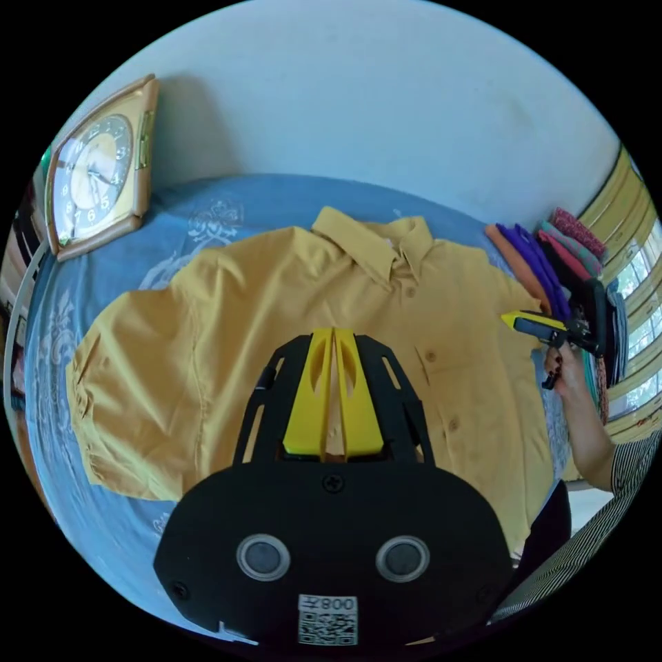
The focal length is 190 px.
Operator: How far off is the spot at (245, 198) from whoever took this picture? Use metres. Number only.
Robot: 0.363
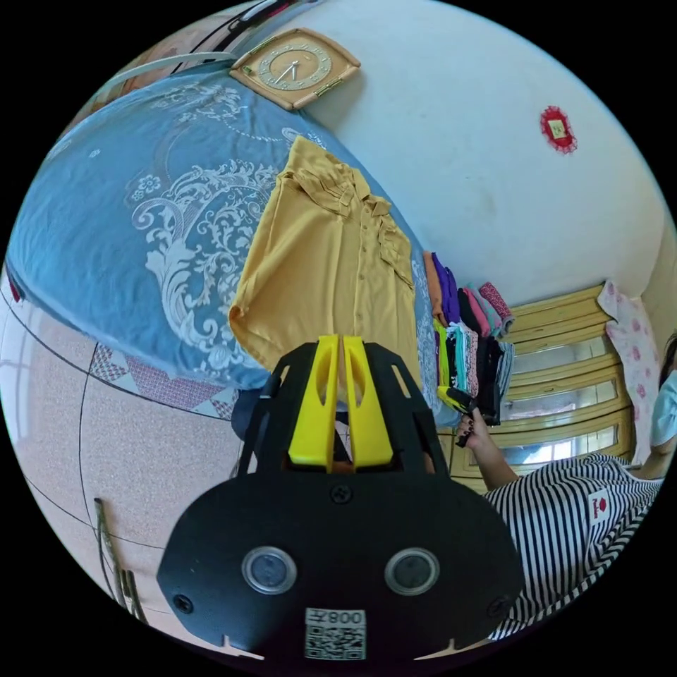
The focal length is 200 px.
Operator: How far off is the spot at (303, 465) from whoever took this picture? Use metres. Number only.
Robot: 0.061
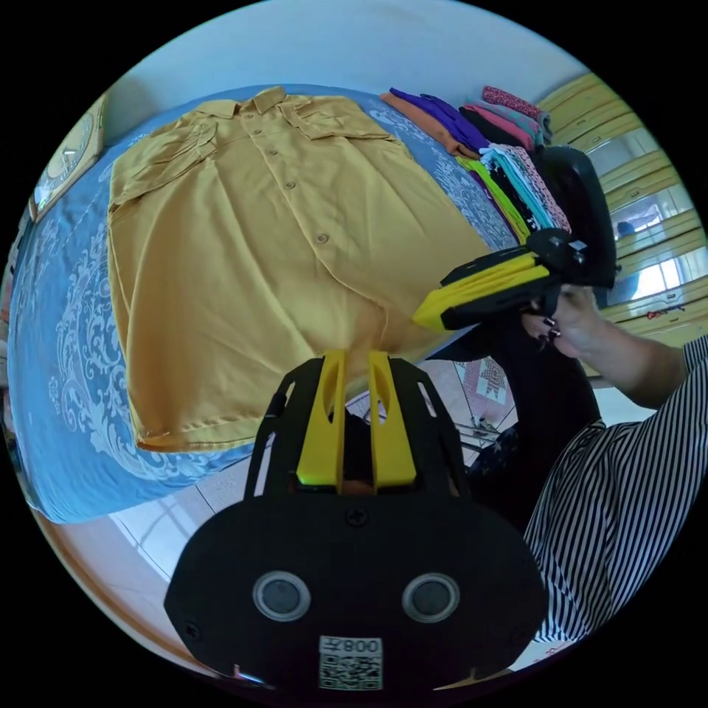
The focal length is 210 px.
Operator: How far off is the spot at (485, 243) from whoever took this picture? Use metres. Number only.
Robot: 0.437
